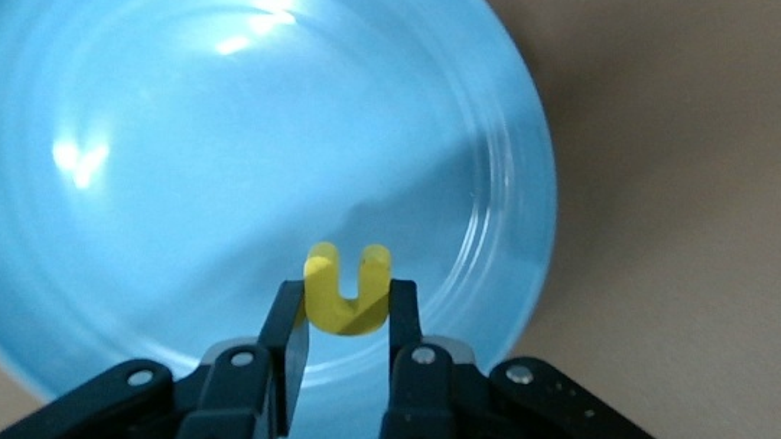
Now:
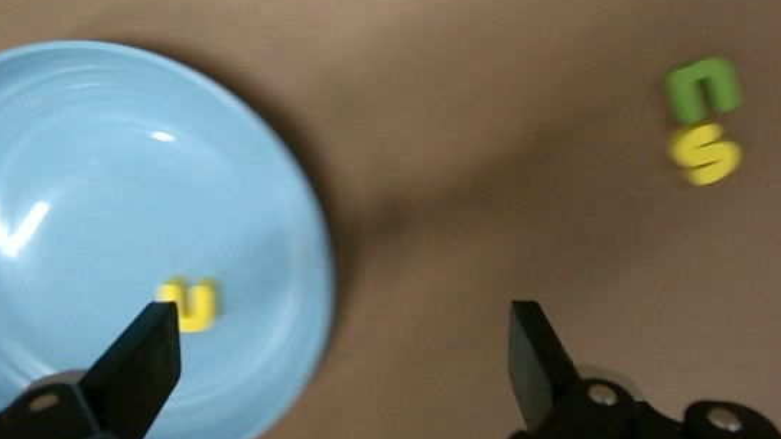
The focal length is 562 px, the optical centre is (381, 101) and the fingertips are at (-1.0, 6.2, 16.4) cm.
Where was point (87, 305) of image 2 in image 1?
[192, 257]
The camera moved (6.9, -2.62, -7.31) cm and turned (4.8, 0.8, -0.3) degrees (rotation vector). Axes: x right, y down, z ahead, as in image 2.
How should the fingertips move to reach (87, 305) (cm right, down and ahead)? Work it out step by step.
Same point in image 1: (192, 257)
Lens distortion: small
Corrected for the turn = (192, 257) rotated by (-4.8, -0.8, 0.3) degrees = (177, 309)
Parallax in x = 177 - 87 = 90 px
Pixels from centre = 177 - 381 = -204 px
Depth = (focal length * move right - pixels from centre * move ahead) / parallax = (562 * 6.9 - (-204) * (-7.31)) / 90 = (3877.8 - 1491.24) / 90 = 2386.56 / 90 = 26.5 cm
Right of the camera ~ -14.0 cm
Down from the camera ~ 9.8 cm
Offset = (right, down, depth) - fingertips = (-14.0, 9.8, 26.5) - (-1.0, 6.2, 16.4) = (-13.0, 3.6, 10.1) cm
Is that point where the fingertips would close? no
